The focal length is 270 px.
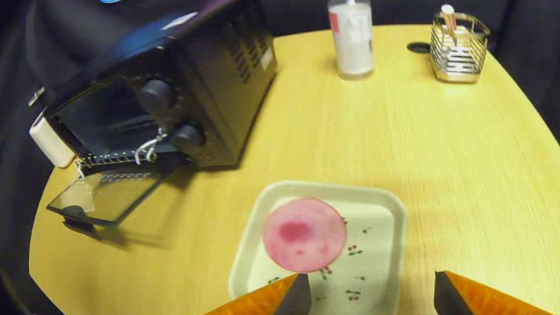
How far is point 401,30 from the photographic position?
1.622ft

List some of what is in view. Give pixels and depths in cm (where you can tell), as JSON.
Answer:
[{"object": "wire holder", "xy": [459, 47]}, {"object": "wooden table", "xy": [492, 175], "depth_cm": 21.3}, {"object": "clear bottle", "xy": [350, 26]}, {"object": "black toaster oven", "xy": [188, 85], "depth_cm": 24.4}, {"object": "round pink food", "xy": [304, 234], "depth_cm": 23.9}, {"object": "pale tray", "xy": [373, 258], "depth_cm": 21.1}]

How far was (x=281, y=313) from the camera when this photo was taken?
9.9cm

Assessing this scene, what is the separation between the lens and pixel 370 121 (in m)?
0.322

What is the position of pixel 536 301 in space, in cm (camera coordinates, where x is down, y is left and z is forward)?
(14.4, -20.0, 11.6)

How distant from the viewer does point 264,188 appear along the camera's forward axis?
0.948ft

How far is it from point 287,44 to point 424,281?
58.5 centimetres

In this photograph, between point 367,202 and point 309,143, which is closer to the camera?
point 367,202

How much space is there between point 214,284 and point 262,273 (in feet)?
0.192

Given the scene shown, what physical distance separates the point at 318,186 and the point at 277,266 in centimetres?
9.9

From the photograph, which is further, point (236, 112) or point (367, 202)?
point (236, 112)

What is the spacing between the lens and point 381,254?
21.0 cm

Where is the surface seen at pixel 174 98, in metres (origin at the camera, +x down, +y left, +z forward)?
(-0.066, 0.111, 0.255)

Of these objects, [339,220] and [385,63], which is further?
[385,63]

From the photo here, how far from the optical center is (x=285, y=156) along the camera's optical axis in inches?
12.90

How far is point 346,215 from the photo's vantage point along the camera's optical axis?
24.9cm

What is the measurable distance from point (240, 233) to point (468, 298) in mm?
232

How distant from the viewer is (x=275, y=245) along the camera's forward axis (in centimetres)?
24.2
